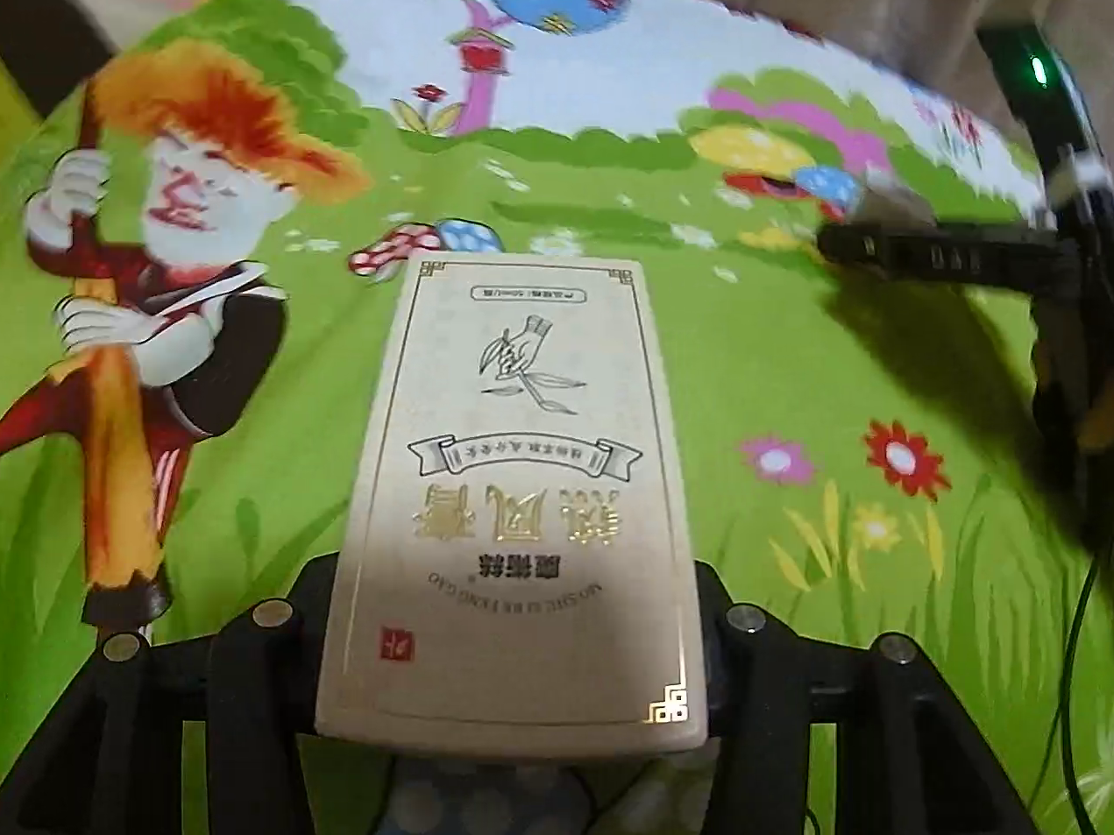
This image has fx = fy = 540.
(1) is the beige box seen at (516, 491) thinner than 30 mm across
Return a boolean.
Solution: false
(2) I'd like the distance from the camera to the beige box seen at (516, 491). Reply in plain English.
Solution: 78 mm.
